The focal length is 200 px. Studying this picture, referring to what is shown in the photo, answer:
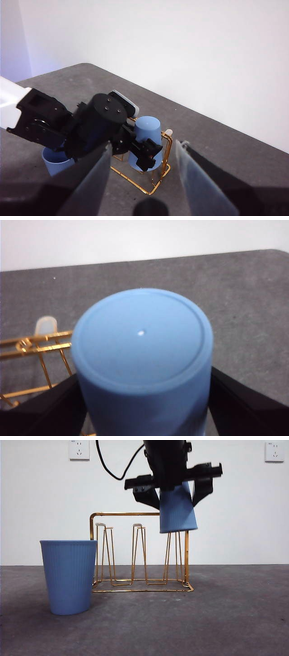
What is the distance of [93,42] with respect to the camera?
1.076m

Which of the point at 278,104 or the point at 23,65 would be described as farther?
the point at 23,65

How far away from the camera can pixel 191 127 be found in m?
0.825

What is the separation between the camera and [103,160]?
10.3cm

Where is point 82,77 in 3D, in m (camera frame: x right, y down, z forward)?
(-0.329, -0.150, 1.021)

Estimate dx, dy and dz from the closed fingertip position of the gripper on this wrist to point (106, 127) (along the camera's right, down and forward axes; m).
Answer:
(-0.059, -0.002, 0.156)

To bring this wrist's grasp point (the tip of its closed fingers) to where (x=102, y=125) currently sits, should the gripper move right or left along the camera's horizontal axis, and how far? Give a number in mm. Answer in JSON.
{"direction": "left", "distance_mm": 64}

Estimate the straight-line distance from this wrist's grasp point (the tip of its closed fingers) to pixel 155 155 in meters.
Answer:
0.219

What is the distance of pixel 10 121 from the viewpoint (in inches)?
11.07

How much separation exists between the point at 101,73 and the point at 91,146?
845 millimetres

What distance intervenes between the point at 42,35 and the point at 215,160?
1220 mm

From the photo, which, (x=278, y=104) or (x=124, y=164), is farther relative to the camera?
(x=278, y=104)

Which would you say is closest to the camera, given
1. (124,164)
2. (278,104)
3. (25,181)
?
(25,181)

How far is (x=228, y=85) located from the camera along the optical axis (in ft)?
2.607

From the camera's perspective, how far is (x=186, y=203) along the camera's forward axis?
55.7 centimetres

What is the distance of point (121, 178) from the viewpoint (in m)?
0.591

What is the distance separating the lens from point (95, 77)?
1.045 metres

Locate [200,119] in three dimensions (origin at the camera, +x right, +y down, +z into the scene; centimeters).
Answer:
(22.7, 5.3, 87.9)

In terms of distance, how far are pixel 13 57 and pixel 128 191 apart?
4.188ft

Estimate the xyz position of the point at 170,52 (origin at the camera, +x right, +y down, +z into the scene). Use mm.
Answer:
(93, -233, 868)

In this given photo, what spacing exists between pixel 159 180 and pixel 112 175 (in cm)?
13.8

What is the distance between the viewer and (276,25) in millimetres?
628

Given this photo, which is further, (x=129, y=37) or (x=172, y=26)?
(x=129, y=37)

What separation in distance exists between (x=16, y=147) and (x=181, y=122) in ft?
1.920

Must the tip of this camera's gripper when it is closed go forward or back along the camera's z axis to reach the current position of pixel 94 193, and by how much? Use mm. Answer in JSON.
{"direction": "back", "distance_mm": 28}

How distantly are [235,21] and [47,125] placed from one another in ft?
2.185

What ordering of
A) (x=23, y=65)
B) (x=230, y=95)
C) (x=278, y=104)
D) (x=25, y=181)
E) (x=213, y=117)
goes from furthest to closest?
(x=23, y=65) → (x=213, y=117) → (x=230, y=95) → (x=278, y=104) → (x=25, y=181)
